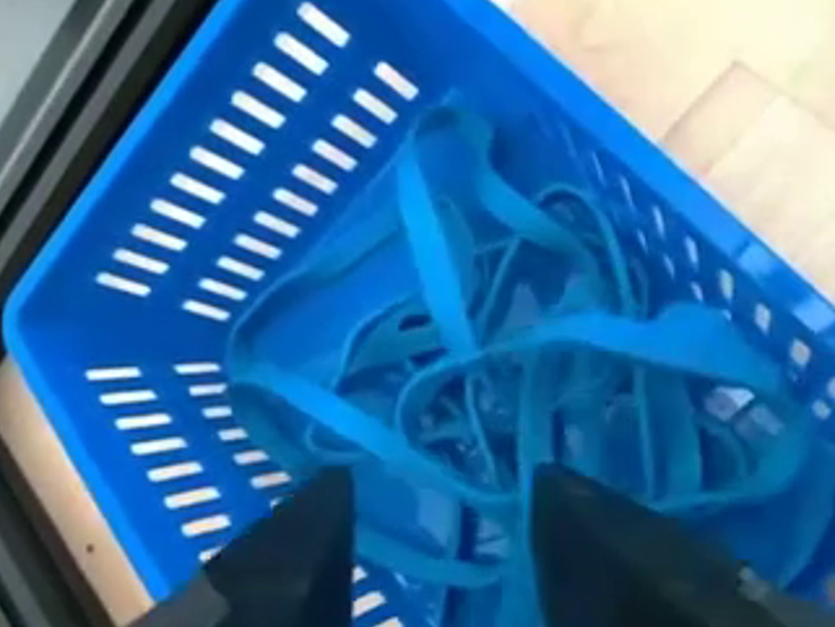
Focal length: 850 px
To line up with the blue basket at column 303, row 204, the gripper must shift left.
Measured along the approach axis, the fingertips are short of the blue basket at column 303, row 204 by 0.102 meters.
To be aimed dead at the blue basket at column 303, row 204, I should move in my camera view up.
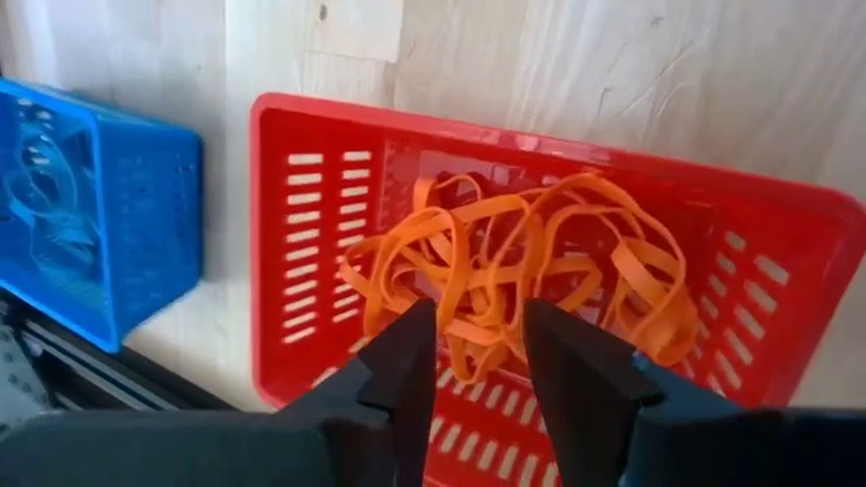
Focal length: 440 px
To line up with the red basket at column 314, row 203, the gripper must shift left.
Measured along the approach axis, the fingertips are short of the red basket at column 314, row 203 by 0.061 meters.
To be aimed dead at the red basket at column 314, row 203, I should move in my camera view up.
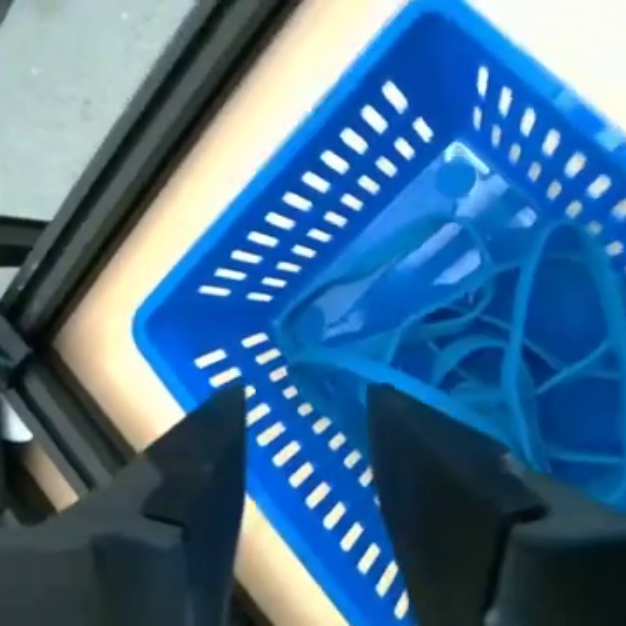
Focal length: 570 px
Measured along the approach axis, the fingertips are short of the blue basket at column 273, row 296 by 0.081 meters.
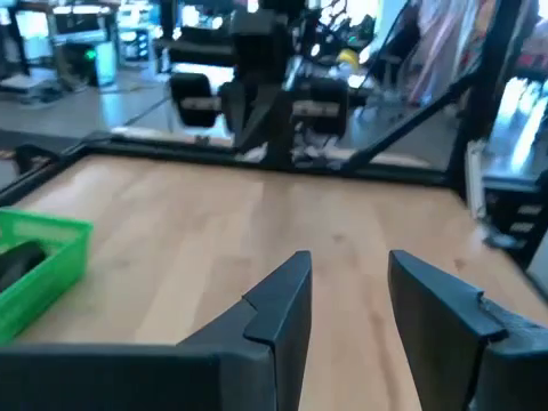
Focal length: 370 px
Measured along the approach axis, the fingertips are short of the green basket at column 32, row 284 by 0.200 meters.
